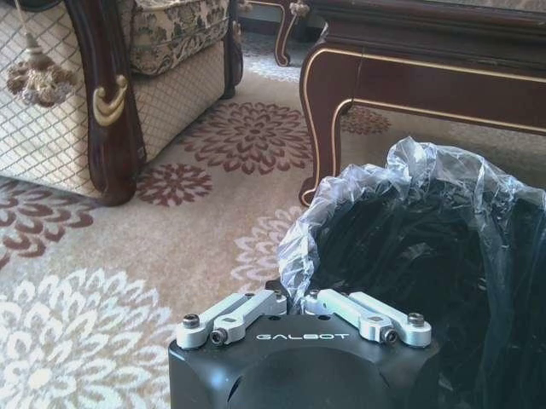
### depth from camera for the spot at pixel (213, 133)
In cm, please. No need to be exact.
The depth is 125 cm.

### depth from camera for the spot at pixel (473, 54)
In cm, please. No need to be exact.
The depth is 63 cm.

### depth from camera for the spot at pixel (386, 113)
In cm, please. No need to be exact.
The depth is 153 cm.

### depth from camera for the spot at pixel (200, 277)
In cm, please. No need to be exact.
The depth is 72 cm.

